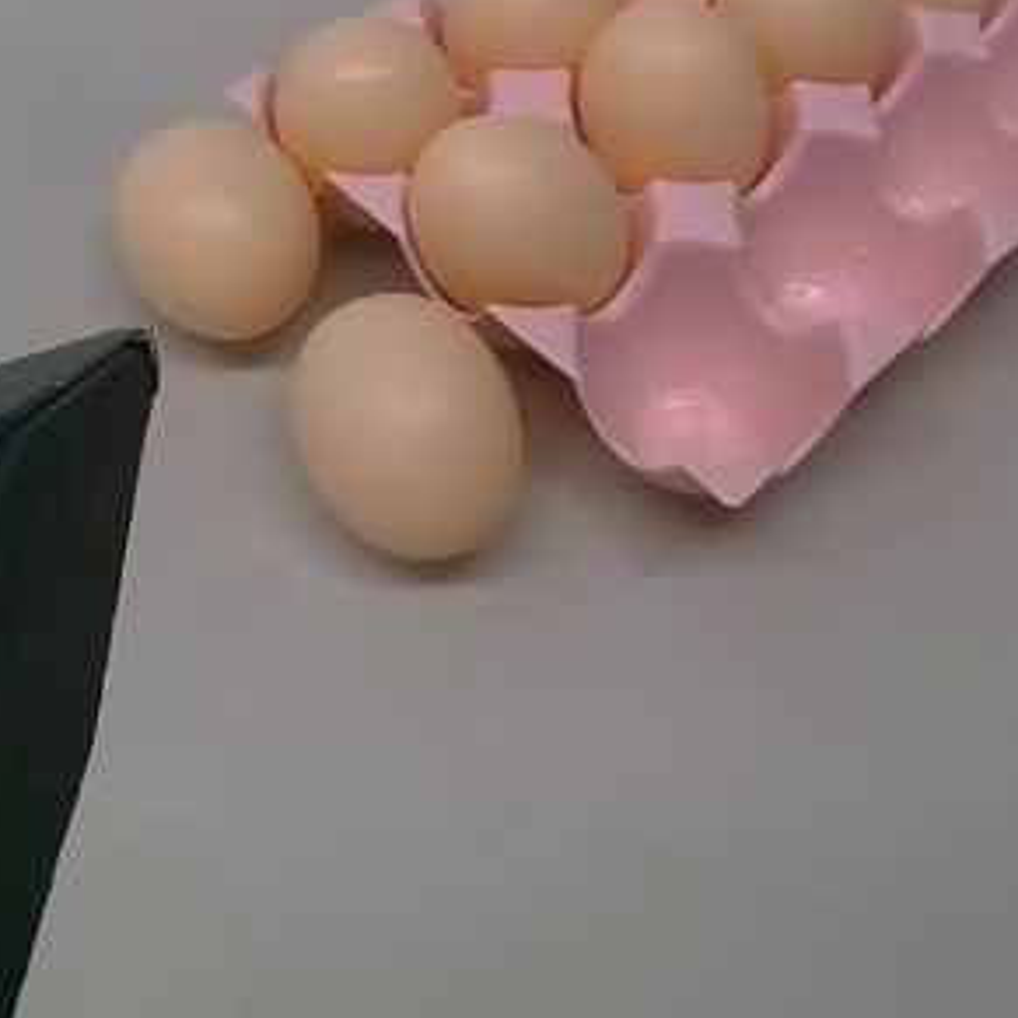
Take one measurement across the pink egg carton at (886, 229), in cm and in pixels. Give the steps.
Physical size: about 5.7 cm
Edge pixels: (786, 91), (948, 315)
Size in the image = sqrt((948 - 786)^2 + (315 - 91)^2) = 276 px
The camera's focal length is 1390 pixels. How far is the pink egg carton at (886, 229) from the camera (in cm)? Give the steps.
Depth = focal length * physical size / size in the image = 1390 * 5.7 / 276 = 28.7 cm
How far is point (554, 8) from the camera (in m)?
0.287
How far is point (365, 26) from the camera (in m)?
0.275
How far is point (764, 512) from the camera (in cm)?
25.4
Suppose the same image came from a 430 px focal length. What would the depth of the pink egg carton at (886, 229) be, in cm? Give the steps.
Depth = focal length * physical size / size in the image = 430 * 5.7 / 276 = 8.9 cm
